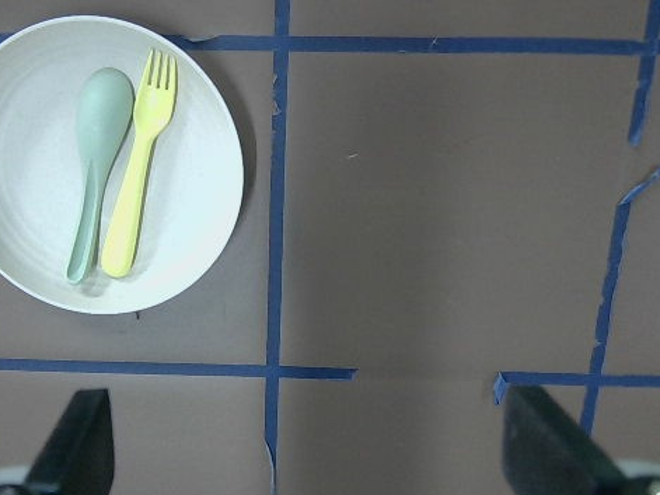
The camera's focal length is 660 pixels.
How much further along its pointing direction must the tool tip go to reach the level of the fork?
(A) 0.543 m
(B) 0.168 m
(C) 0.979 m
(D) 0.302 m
D
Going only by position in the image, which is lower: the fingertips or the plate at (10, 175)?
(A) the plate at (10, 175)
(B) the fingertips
B
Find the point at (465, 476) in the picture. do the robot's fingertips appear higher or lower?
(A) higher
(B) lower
A
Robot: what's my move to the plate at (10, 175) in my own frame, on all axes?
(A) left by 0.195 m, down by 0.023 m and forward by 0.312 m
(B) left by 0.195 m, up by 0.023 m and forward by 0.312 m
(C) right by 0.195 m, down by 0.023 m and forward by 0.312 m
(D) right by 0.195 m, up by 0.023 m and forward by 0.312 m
B
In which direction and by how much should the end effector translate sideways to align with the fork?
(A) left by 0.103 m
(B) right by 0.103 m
A
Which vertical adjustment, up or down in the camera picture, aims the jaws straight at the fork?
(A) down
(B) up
B
